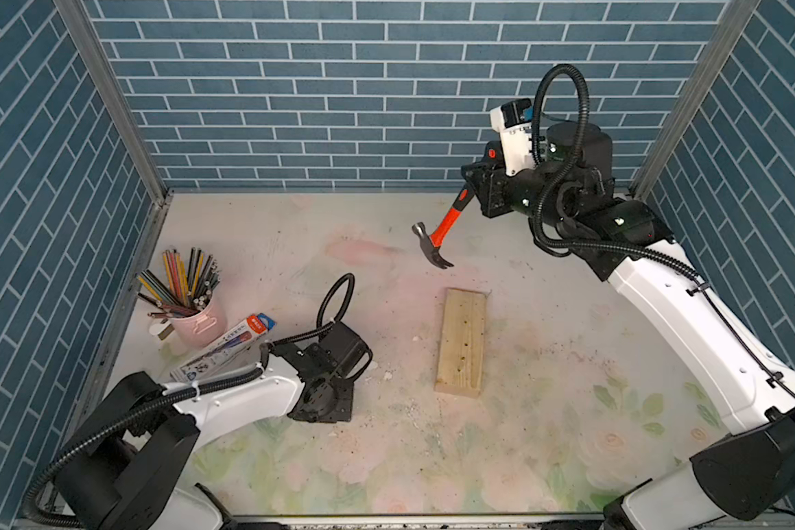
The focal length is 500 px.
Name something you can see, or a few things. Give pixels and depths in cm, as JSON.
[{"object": "wooden block", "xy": [459, 370], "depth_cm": 89.8}, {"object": "red-handled claw hammer", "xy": [429, 243], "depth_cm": 86.3}, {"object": "red blue white box", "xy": [254, 327], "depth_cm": 98.4}, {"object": "pink pencil cup", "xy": [200, 330], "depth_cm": 90.3}]
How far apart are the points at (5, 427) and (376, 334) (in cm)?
60.7
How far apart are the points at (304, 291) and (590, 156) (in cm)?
68.2
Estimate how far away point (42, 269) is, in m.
0.84
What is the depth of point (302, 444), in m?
0.85
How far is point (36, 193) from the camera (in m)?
0.83
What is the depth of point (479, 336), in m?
0.94
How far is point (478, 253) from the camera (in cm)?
112.7
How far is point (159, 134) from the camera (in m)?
1.14
